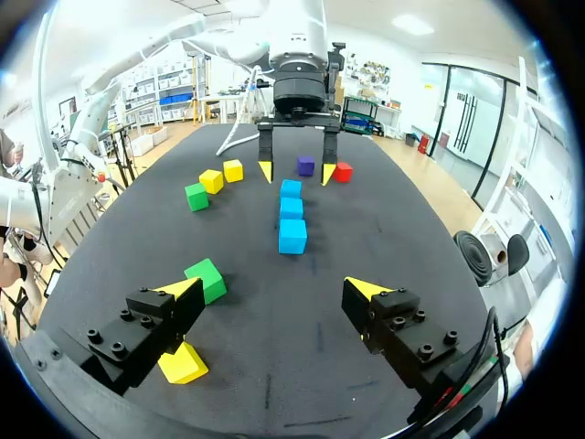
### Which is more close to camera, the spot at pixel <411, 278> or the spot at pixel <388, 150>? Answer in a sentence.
The spot at pixel <411, 278> is closest.

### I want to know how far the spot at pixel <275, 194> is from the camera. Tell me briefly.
Close to 0.33 m.

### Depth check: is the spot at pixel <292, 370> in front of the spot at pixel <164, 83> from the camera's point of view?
yes

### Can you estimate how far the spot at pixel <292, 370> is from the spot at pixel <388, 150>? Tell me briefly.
Around 3.69 m, point to point.

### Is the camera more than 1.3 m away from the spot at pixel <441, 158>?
yes

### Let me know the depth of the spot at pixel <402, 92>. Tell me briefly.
3.38 m from the camera.

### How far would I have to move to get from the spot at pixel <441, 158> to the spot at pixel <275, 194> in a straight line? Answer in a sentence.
I get 4.55 m.

